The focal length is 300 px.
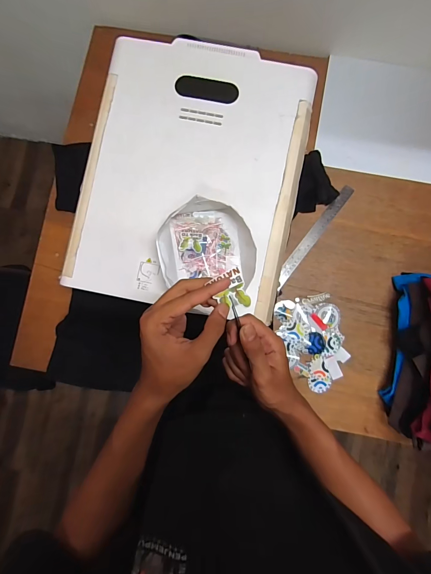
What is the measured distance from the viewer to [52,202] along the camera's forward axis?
0.726 meters

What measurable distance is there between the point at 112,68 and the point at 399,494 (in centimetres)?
195.7

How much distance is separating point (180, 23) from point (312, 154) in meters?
0.639

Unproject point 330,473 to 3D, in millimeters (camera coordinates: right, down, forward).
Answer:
(141, 229, 364)

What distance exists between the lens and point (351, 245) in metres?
0.709

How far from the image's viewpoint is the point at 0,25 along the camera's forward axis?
3.878 feet

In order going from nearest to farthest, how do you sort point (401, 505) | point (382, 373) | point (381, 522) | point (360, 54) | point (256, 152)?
1. point (381, 522)
2. point (256, 152)
3. point (382, 373)
4. point (360, 54)
5. point (401, 505)

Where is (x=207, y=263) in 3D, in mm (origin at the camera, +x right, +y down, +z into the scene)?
(-14, -43, 537)

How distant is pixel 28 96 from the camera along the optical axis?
1.487m

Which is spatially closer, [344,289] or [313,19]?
[344,289]

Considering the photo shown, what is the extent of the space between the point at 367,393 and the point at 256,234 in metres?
0.462

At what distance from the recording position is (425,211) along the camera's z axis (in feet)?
2.331

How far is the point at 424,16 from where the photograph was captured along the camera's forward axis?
2.412 ft

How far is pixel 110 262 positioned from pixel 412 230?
68.4cm

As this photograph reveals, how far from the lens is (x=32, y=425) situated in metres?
1.479

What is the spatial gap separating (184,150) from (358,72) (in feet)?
2.169

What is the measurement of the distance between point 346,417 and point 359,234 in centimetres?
43.3

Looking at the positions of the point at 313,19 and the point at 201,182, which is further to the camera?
the point at 313,19

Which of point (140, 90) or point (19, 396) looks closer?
point (140, 90)

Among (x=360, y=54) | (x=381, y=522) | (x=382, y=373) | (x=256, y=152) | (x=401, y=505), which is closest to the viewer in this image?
(x=381, y=522)

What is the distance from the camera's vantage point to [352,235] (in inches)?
28.03

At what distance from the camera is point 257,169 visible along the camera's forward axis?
1.838 feet

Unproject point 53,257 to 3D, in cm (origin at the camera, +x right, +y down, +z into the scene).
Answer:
(-39.2, -7.2, 72.0)
